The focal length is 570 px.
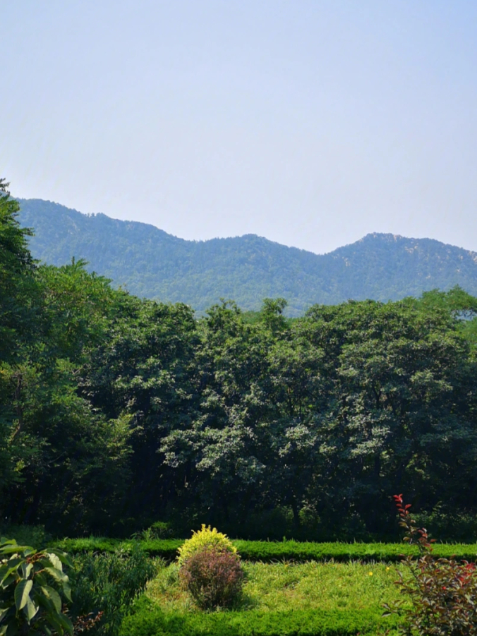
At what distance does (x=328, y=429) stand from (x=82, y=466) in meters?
8.61

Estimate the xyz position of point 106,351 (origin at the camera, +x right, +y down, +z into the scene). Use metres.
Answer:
(-5.02, 1.35, 22.51)

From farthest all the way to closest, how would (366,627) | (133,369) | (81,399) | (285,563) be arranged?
1. (133,369)
2. (81,399)
3. (285,563)
4. (366,627)

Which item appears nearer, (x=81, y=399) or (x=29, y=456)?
(x=29, y=456)

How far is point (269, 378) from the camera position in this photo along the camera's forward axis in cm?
2089

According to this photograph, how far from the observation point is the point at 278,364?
20792mm

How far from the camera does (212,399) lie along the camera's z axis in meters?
20.3

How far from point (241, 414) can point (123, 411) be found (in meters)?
5.30

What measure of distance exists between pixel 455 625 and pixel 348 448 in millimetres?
15877

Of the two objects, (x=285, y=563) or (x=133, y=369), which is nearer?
(x=285, y=563)

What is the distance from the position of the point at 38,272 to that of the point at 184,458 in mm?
7814

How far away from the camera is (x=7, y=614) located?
238 cm

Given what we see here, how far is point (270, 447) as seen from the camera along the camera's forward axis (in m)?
19.5

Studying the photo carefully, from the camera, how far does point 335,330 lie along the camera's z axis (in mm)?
22052

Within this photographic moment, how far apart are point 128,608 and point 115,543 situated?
5.80 metres

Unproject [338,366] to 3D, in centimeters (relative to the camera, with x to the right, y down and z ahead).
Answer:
(387, 191, 2156)

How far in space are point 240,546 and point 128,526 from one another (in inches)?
262

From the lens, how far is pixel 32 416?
18194 millimetres

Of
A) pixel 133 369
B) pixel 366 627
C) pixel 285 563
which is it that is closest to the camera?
pixel 366 627

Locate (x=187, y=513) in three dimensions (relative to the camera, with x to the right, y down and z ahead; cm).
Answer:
(-188, 738, 2144)

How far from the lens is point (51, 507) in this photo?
69.7 feet

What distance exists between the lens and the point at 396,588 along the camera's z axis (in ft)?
39.4

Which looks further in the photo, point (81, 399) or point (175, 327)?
point (175, 327)
